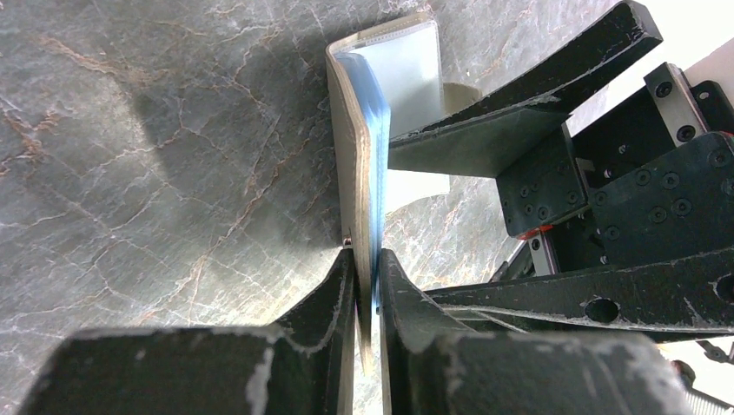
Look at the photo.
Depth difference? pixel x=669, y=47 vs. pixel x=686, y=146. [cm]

37.2 centimetres

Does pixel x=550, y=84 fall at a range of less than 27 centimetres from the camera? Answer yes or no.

Yes

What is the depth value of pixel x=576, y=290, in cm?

12.4 centimetres

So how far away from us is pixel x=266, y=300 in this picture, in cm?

17.6 centimetres

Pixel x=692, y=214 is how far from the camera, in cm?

12.1 centimetres

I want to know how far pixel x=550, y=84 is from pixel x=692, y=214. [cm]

6.9 centimetres

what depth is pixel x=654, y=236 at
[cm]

13.0 centimetres

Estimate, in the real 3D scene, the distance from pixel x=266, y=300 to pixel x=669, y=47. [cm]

61.4 centimetres

